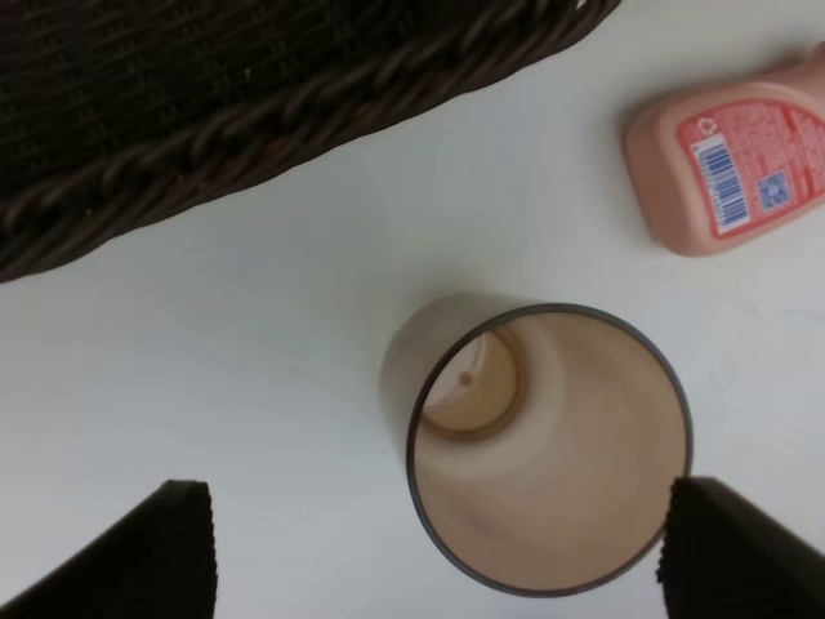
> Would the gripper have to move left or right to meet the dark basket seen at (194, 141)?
To center on the dark basket seen at (194, 141), the arm must translate left.
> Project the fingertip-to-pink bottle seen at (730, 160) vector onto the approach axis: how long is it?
The approach depth from the fingertips to the pink bottle seen at (730, 160) is about 149 millimetres.
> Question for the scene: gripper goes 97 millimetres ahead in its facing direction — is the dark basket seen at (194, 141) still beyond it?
no
